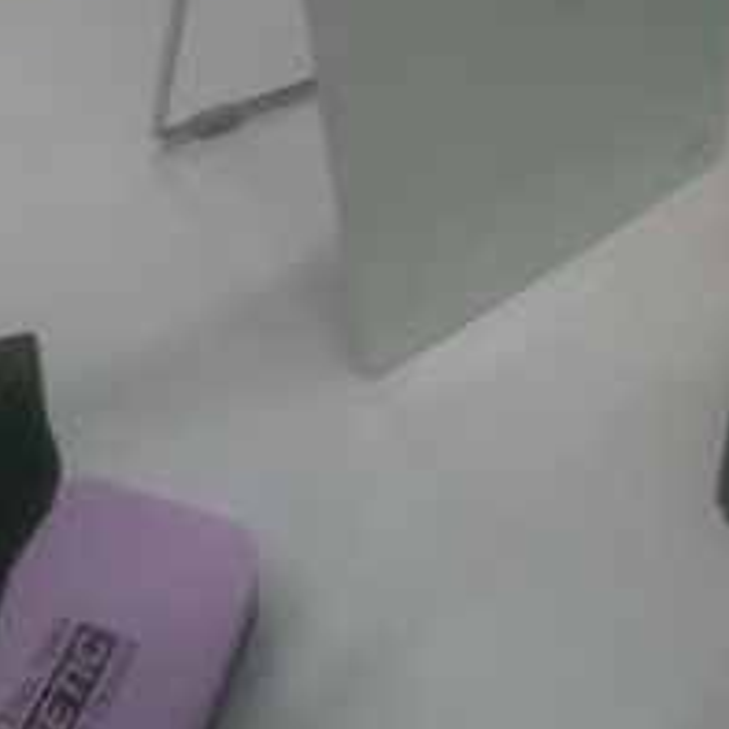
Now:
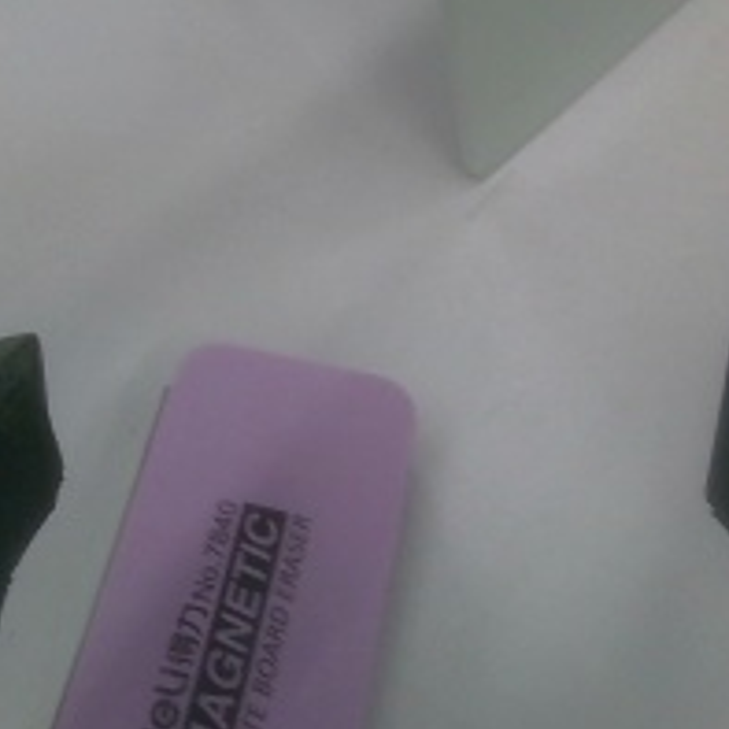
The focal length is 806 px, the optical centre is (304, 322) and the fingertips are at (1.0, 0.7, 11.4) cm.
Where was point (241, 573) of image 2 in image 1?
[60, 689]
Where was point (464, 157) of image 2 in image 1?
[361, 355]
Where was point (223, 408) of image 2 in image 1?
[83, 532]
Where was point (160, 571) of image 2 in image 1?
out of view
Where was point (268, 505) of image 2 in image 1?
[102, 627]
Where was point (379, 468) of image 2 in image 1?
[216, 605]
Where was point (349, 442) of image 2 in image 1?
[193, 577]
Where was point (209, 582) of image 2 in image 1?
[26, 694]
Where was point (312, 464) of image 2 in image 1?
[152, 594]
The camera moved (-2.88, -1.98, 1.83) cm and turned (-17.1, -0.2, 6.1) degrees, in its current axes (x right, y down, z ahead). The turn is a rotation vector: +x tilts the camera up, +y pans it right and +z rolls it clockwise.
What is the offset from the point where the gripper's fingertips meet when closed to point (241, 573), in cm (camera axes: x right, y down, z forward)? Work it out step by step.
Match in image 1: (60, 689)
Lens distortion: small
With the camera's turn undone = (60, 689) rotated by (17.1, 0.2, -6.1) degrees = (109, 448)
Shift in x = 109 - 241 = -132 px
Pixels from centre = 109 - 304 = -195 px
Depth = (focal length * move right - pixels from centre * move ahead) / shift = (806 * (-2.88) - (-195) * 1.83) / (-132) = (-2321.28 - (-356.85)) / (-132) = -1964.43 / (-132) = 14.9 cm
Right of the camera = (x - centre x) * depth / focal length = (241 - 304) * 14.9 / 806 = -1.2 cm
Down from the camera = (y - centre y) * depth / focal length = (573 - 322) * 14.9 / 806 = 4.6 cm
From the fingertips = (right, down, depth) - fingertips = (-1.2, 4.6, 14.9) - (1.0, 0.7, 11.4) = (-2.2, 3.9, 3.5) cm
Between the fingers? no
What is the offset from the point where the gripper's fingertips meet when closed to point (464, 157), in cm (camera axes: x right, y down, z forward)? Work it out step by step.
Match in image 1: (361, 355)
Lens distortion: small
With the camera's turn undone = (361, 355) rotated by (17.1, 0.2, -6.1) degrees = (356, 103)
Shift in x = 356 - 464 = -108 px
Pixels from centre = 356 - 304 = 52 px
Depth = (focal length * move right - pixels from centre * move ahead) / shift = (806 * (-2.88) - 52 * 1.83) / (-108) = (-2321.28 - 95.16) / (-108) = -2416.44 / (-108) = 22.4 cm
Right of the camera = (x - centre x) * depth / focal length = (464 - 304) * 22.4 / 806 = 4.4 cm
Down from the camera = (y - centre y) * depth / focal length = (157 - 322) * 22.4 / 806 = -4.6 cm
From the fingertips = (right, down, depth) - fingertips = (4.4, -4.6, 22.4) - (1.0, 0.7, 11.4) = (3.4, -5.3, 11.0) cm
Between the fingers? no
